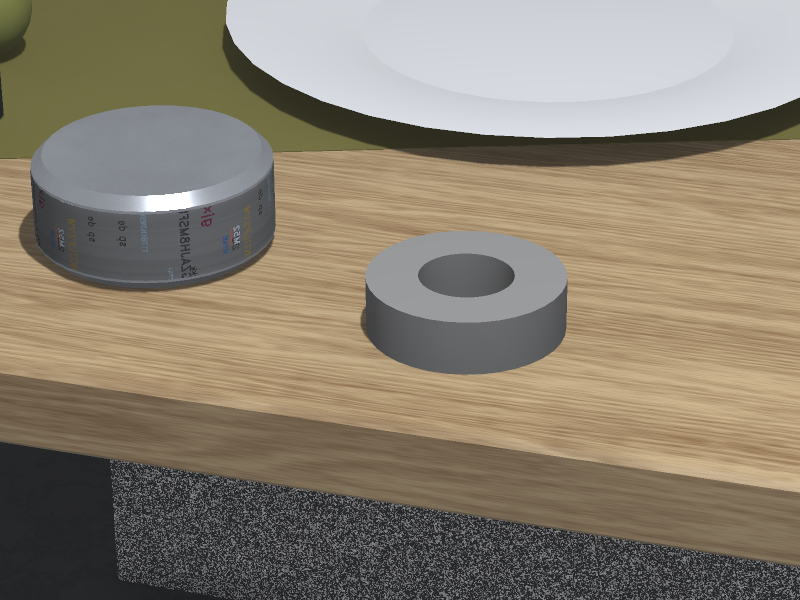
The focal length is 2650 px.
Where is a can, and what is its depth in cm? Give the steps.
Pixel: (153, 196)
Edge pixels: (32, 201), (274, 191)
Size in pixels = √((274 − 32)² + (201 − 191)²) = 242 px
True size ≈ 8.4 cm
Distance from the camera = focal length × true size ÷ size in pixels = 2650 × 8.4 ÷ 242 = 92.0 cm
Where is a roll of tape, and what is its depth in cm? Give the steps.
Pixel: (466, 302)
Edge pixels: (366, 303), (566, 303)
Size in pixels = 566 − 366 = 200 px
True size ≈ 6.5 cm
Distance from the camera = focal length × true size ÷ size in pixels = 2650 × 6.5 ÷ 200 = 86.1 cm
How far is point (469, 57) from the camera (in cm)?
108.0
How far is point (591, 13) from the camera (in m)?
1.123
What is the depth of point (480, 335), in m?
0.848
